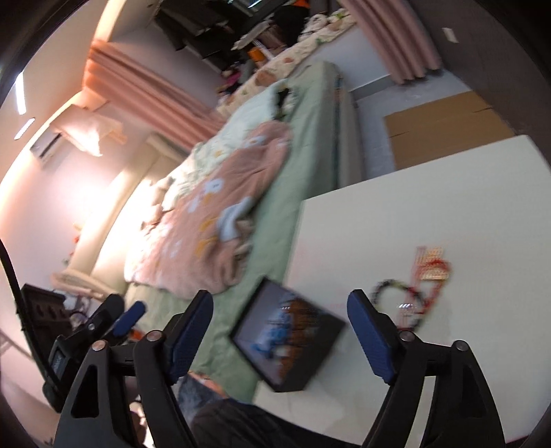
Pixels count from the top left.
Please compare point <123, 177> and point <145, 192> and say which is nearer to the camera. point <145, 192>
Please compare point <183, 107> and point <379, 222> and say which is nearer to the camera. point <379, 222>
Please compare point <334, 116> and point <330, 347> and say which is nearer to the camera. point <330, 347>
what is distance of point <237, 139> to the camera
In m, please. 0.817m
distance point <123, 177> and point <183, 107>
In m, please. 0.963m
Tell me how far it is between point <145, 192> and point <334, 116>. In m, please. 1.502m
